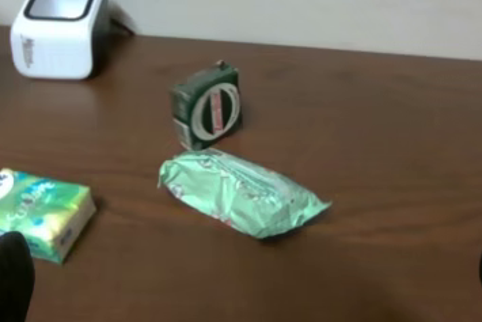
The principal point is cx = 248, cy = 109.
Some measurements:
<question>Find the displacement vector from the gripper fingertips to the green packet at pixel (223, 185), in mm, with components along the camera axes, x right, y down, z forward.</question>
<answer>(-18, 19, 218)</answer>
